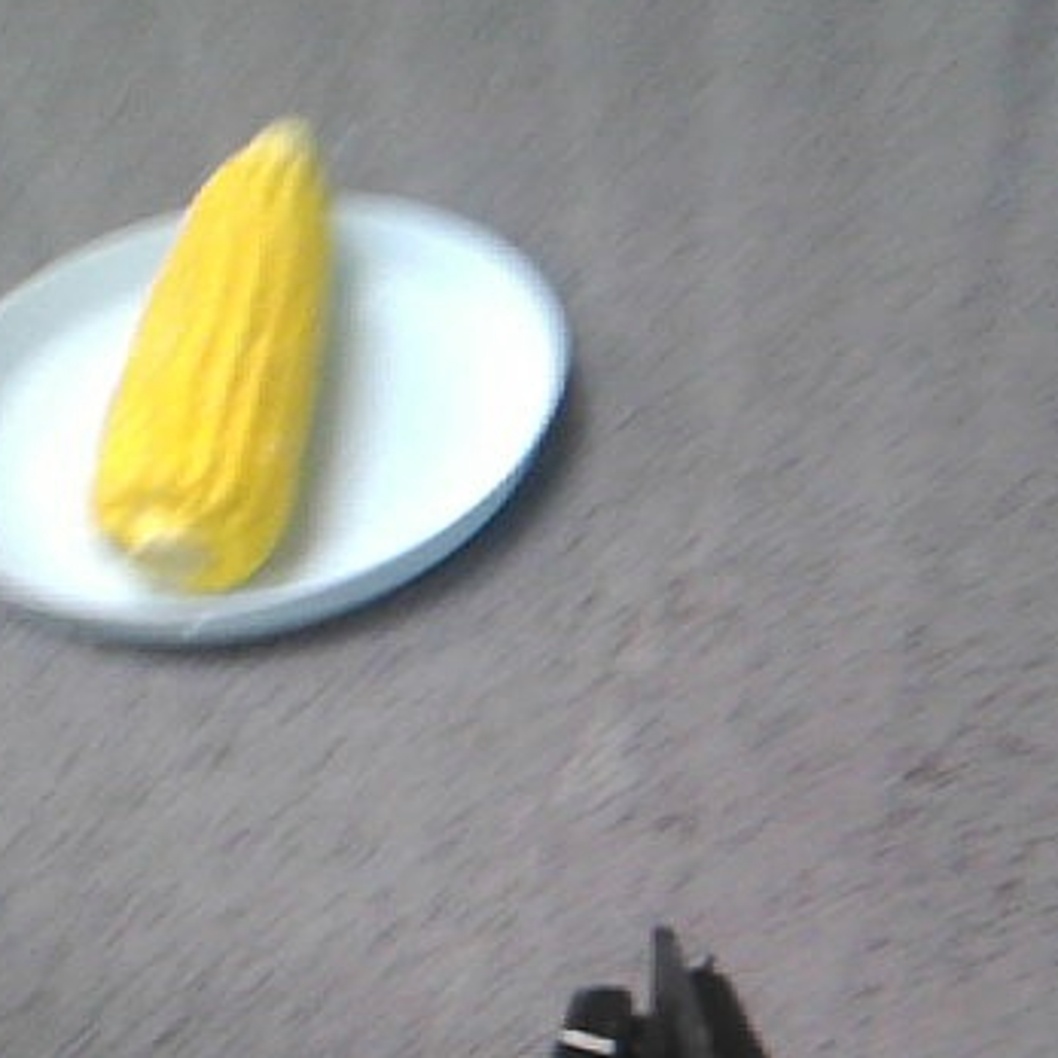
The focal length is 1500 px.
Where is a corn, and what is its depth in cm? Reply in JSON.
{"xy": [208, 416], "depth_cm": 38.4}
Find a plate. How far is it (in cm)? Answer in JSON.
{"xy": [446, 324], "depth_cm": 47.5}
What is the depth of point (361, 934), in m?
0.334
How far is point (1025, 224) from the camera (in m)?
0.508
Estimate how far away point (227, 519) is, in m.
0.382
